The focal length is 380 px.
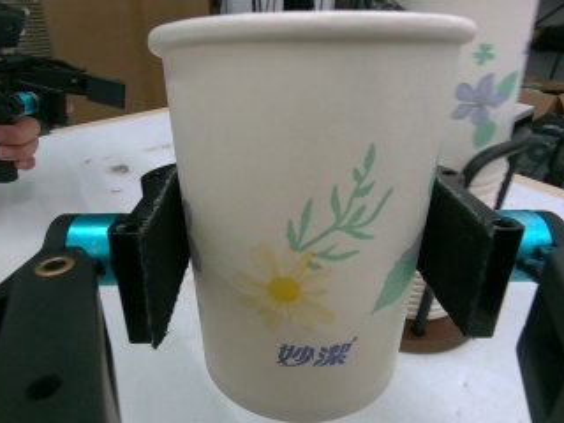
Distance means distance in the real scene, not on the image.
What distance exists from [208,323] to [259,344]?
0.051ft

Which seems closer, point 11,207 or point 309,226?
point 309,226

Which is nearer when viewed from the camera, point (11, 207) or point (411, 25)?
point (411, 25)

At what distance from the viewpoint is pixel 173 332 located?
0.788 feet

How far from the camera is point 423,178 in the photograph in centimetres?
7.8

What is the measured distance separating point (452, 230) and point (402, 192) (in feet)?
0.06

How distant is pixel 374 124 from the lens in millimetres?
66

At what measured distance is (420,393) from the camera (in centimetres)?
21.1

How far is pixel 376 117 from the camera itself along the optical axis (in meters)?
0.07

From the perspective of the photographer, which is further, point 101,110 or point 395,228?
point 101,110

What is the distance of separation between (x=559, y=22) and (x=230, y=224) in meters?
3.61

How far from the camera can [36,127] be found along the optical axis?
1.069ft

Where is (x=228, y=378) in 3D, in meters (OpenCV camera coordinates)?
(-0.013, 0.039, 0.088)

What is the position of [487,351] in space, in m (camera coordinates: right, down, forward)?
(0.124, 0.085, 0.236)

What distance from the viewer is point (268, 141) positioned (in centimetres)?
6.5

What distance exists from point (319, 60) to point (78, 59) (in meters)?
2.00

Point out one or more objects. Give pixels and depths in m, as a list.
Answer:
- white paper cup (309, 219): 0.071 m

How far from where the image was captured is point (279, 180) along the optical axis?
0.222 feet
